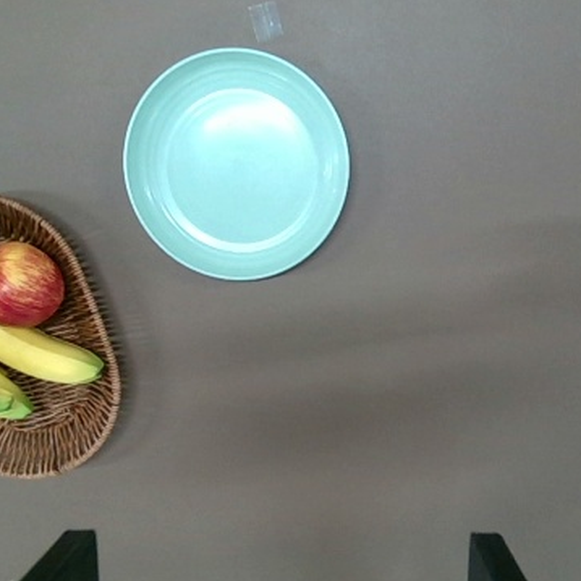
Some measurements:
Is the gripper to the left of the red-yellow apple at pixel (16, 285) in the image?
no
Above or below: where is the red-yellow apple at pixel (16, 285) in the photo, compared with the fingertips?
above
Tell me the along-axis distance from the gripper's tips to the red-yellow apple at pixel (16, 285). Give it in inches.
roughly 14.3 inches
